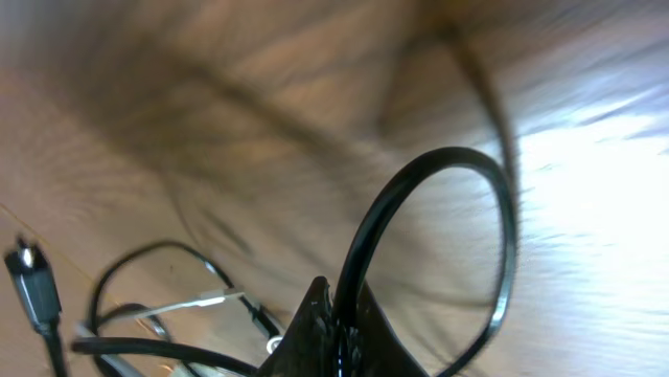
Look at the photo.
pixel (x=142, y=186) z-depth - 23.1 cm
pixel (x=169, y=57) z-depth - 12.9 cm
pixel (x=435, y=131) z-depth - 9.4 cm
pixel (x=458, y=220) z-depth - 11.0 cm
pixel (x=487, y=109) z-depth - 8.3 cm
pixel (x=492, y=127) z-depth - 8.5 cm
